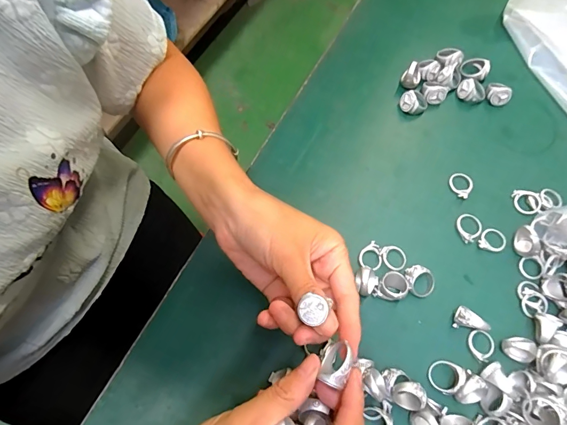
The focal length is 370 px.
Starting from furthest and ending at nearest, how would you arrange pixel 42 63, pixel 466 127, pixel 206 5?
pixel 206 5 > pixel 466 127 > pixel 42 63

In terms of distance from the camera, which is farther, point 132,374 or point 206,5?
point 206,5

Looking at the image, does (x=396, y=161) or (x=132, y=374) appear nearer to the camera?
(x=132, y=374)

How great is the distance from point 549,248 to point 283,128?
26.8cm

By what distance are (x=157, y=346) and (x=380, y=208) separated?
231 millimetres

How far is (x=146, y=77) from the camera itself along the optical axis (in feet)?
1.10

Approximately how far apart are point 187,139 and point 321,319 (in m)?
0.18

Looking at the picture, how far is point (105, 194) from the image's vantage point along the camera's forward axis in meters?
0.43

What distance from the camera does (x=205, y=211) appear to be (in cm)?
27.9

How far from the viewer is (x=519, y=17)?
42.2 centimetres

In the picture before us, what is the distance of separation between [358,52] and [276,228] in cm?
28.2

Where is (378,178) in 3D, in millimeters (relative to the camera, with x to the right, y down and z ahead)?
(93, -34, 366)

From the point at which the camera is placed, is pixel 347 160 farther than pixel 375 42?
No

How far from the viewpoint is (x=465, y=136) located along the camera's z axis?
38.7 centimetres

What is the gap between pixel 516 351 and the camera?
30.3cm

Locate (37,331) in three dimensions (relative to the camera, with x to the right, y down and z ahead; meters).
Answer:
(-0.258, 0.125, 0.392)

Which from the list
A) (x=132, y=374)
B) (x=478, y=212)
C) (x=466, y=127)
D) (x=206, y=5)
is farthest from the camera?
(x=206, y=5)

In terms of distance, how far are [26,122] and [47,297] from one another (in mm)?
218

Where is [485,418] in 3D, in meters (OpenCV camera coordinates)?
(0.153, 0.156, 0.284)

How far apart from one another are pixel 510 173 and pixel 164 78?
1.128ft

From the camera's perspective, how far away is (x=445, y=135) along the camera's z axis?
0.39 metres

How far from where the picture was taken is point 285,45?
1.33 meters

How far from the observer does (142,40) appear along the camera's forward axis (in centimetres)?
31.8
